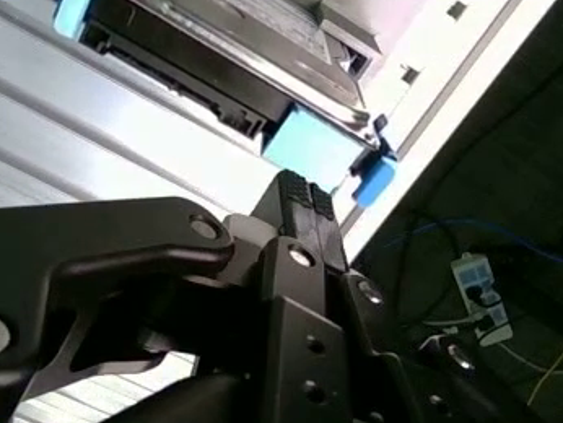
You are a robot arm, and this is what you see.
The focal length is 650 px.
Q1. Say whether point (51, 156) sits closer to the lens than point (510, 283) does. Return a boolean.
A1. True

Q2. depth check: point (77, 392) vs point (391, 239), which is farther
A2. point (391, 239)

Q3. Guess how far point (384, 10) is from the lens. Report lengths in m. Round it. Number only.
A3. 0.34

